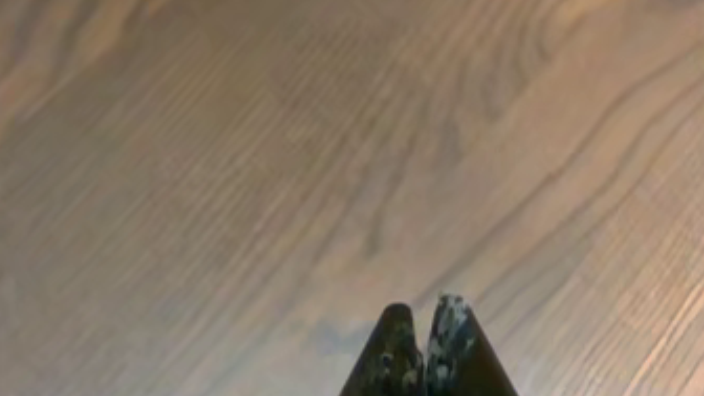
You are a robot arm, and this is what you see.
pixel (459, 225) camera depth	0.396 metres
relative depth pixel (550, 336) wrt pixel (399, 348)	0.314 metres
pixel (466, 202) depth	0.397 metres
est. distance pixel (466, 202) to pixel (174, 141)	0.166 metres
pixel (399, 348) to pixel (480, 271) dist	0.317 metres
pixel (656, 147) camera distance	0.423 metres
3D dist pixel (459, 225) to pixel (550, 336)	0.085 metres
